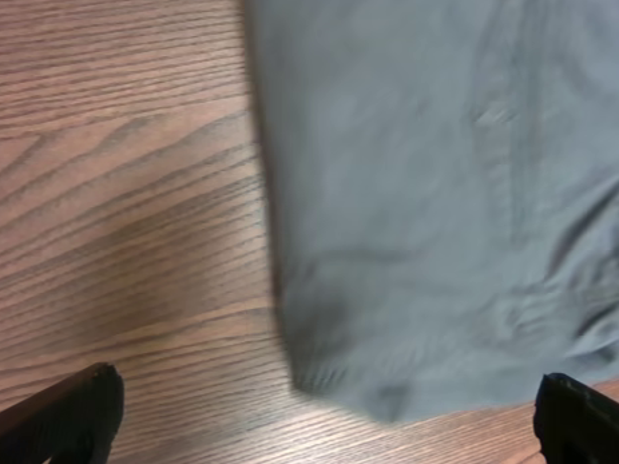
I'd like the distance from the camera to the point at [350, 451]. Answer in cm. Roughly 28.9 centimeters from the viewpoint.
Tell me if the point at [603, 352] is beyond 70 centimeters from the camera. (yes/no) No.
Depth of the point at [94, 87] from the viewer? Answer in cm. Around 24.7 centimeters.
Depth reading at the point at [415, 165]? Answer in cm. The camera is 28.0 centimeters from the point at [415, 165].
